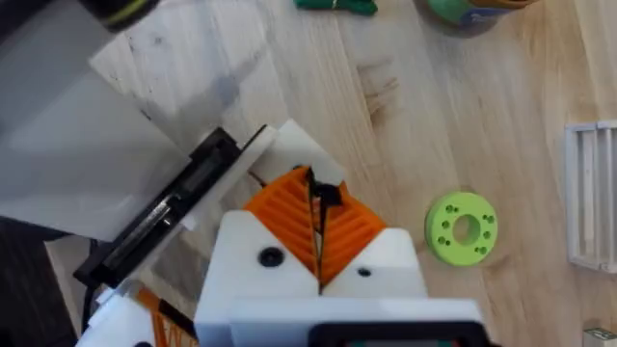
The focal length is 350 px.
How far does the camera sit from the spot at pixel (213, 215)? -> 37.8 cm
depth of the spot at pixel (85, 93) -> 11.3 cm
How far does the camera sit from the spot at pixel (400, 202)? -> 42.0 cm
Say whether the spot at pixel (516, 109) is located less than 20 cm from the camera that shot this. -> nope
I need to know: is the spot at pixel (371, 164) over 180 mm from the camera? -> yep
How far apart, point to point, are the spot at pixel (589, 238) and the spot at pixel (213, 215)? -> 47.8 cm
